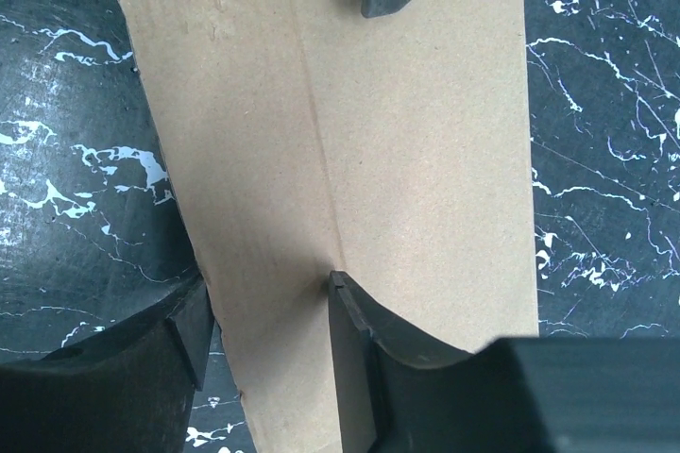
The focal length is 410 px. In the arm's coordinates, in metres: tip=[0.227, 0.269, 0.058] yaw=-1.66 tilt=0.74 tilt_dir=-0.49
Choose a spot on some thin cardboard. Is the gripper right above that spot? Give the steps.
Thin cardboard: at (342, 120)
Going straight down, the gripper lands at: (270, 279)
Offset right in the image ≈ 0.023 m
Offset up in the image ≈ 0.055 m
Image right, in the arm's axes = (cos(yaw), sin(yaw)) = (cos(-1.66), sin(-1.66)) = (-0.089, -0.996)
Image up, in the arm's axes = (-sin(yaw), cos(yaw)) = (0.996, -0.089)
Move = offset right × image right + offset up × image up = 0.023 × (-0.089, -0.996) + 0.055 × (0.996, -0.089) = (0.053, -0.028) m
New position = tip + move = (0.227, 0.269) + (0.053, -0.028) = (0.280, 0.241) m
Distance to move = √(0.053² + (-0.028)²) = 0.060 m
Lined up (within 0.02 m)? 0.060 ≥ 0.02, so no
